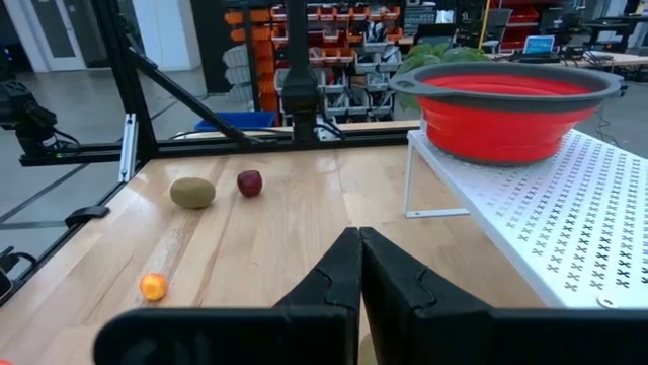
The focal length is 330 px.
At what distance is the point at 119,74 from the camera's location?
2.155ft

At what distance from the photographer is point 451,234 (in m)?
0.464

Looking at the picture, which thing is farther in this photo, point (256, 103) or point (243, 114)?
point (256, 103)

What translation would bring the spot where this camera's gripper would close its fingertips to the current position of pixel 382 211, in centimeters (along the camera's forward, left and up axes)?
(41.5, -8.1, -2.5)

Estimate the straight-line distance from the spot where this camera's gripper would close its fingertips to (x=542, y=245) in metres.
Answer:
0.185

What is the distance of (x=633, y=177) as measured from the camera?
30.8 cm

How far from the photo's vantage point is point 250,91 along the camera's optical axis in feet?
9.407

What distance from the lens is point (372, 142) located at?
2.535ft

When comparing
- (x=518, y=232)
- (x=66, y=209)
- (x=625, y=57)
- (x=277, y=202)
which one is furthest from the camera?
(x=625, y=57)

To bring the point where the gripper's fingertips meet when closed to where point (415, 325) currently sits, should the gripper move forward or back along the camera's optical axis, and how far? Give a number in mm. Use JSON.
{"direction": "back", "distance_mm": 54}

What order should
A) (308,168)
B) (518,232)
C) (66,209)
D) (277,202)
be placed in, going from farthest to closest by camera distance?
(66,209) → (308,168) → (277,202) → (518,232)

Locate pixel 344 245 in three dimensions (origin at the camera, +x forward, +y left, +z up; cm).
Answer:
(8.7, -0.5, -1.7)

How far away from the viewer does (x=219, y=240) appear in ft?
1.548

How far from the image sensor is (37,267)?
431 millimetres

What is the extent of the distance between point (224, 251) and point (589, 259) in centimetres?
39.5

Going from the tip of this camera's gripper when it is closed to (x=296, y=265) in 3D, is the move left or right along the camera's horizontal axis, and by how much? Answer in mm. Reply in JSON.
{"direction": "left", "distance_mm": 48}

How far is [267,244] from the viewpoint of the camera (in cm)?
45.8

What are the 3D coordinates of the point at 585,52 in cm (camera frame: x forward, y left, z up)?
(249.3, -201.9, 102.1)

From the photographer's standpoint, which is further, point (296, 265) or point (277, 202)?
point (277, 202)

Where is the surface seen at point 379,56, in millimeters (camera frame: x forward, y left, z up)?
(2243, -373, 882)

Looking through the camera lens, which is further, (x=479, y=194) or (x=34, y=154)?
(x=34, y=154)

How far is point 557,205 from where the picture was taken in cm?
27.2

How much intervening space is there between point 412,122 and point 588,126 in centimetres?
355.1

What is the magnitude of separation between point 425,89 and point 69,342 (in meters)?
0.436

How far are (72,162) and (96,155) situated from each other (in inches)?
2.44

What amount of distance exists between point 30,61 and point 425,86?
22.346ft

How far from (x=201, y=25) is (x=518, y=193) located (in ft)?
15.275
